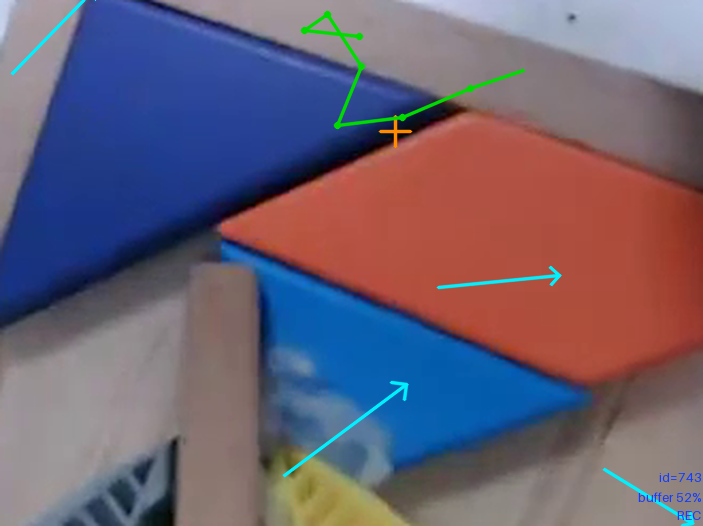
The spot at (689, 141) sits 11.3 centimetres from the camera.
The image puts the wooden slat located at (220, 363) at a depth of 10.9 centimetres.
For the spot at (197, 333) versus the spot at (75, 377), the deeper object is the spot at (75, 377).
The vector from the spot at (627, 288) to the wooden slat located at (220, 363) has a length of 4.7 centimetres.
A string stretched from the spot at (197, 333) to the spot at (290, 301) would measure 1.3 centimetres.
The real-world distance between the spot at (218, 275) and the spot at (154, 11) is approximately 3.6 centimetres.
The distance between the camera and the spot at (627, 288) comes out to 11.2 centimetres.
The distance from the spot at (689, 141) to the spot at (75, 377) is 8.3 centimetres.
